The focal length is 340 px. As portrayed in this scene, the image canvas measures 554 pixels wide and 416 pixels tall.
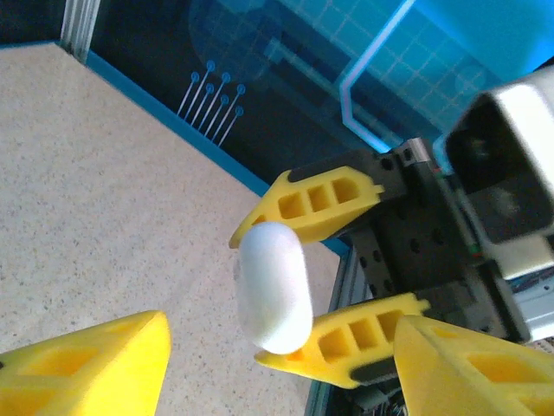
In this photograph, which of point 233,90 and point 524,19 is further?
point 233,90

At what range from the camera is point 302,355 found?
124 millimetres

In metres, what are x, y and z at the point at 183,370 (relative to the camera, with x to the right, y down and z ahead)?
(-0.107, 0.185, 0.381)

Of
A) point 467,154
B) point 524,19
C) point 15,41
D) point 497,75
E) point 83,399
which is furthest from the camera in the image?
point 15,41

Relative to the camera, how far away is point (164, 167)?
1.906ft

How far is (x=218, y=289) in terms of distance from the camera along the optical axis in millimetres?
479

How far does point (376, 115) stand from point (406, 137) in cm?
6.6

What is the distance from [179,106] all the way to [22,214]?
396 mm

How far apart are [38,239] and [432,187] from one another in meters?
0.426

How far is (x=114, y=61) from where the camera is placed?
2.322 ft

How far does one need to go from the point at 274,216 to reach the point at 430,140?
0.538 m

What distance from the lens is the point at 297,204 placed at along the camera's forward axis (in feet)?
0.475

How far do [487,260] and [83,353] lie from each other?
144mm

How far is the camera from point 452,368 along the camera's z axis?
0.219ft

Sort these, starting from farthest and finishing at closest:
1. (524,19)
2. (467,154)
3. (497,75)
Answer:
(497,75) → (524,19) → (467,154)

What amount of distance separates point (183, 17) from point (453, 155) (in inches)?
25.50

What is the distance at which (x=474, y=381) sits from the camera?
0.061 metres

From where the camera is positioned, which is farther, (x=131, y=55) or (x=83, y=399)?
(x=131, y=55)

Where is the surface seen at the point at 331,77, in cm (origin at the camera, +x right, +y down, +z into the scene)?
(9.5, -22.7, 58.9)

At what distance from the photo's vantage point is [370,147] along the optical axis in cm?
62.8

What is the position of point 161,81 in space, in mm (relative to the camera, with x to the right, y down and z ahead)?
(-240, -260, 696)

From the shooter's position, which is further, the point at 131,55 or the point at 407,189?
the point at 131,55

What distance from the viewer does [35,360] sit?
6.3cm
